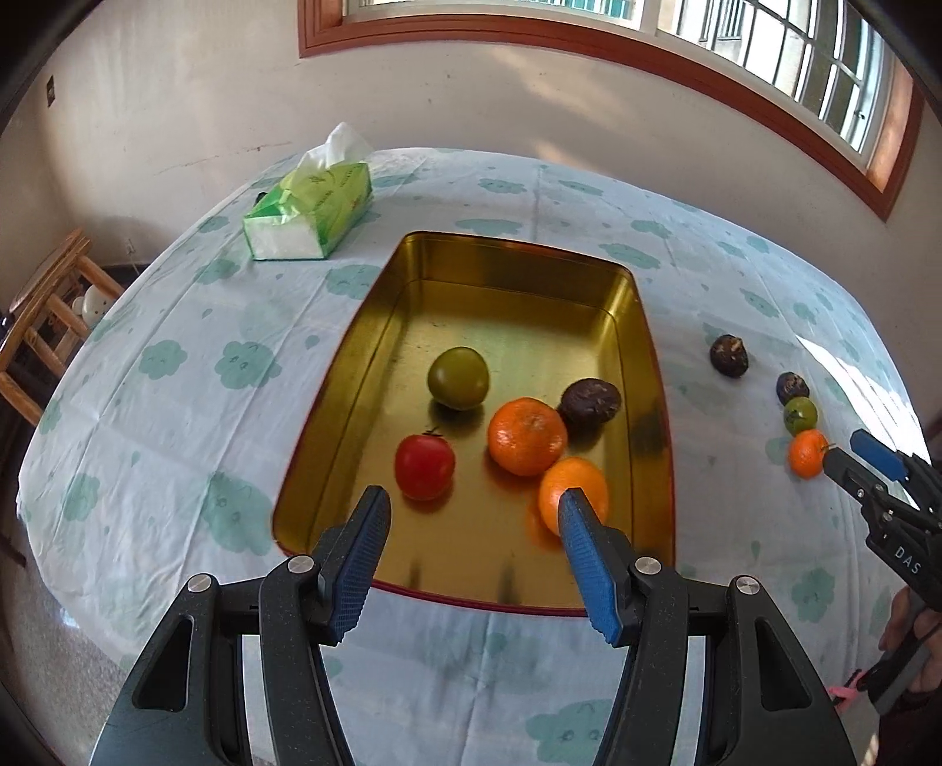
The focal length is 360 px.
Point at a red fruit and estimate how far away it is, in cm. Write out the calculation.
Pixel: (423, 456)
Edges: (424, 433), (424, 500)
Span in pixels = 500 - 433 = 67 px
Real span ≈ 3.4 cm
Distance = focal length × real span / span in pixels = 360 × 3.4 / 67 = 18.3 cm
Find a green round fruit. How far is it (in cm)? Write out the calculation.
Pixel: (459, 379)
Edges: (458, 347), (458, 410)
Span in pixels = 410 - 347 = 63 px
Real span ≈ 3.6 cm
Distance = focal length × real span / span in pixels = 360 × 3.6 / 63 = 20.6 cm
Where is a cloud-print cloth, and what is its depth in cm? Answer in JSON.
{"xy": [253, 336], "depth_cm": 25.2}
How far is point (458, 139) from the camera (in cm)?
65.4
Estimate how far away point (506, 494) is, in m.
0.20
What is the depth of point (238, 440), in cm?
20.1
